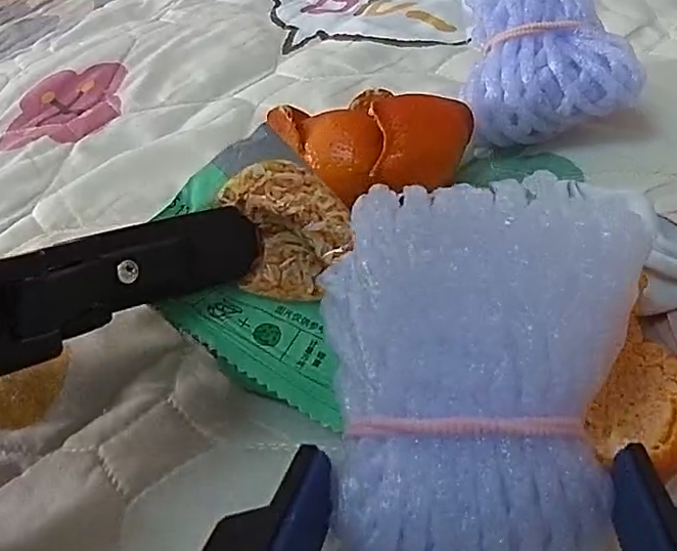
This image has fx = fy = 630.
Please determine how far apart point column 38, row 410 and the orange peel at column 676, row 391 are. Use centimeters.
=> roughly 17.5 centimeters
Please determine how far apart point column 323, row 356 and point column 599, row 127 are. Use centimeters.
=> roughly 13.7 centimeters
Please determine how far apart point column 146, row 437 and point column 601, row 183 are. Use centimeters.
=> roughly 15.7 centimeters
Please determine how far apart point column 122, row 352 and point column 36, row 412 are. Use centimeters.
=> roughly 3.4 centimeters
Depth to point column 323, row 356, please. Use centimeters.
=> The depth is 14.5 centimeters.
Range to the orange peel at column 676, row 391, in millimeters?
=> 122 millimeters from the camera.
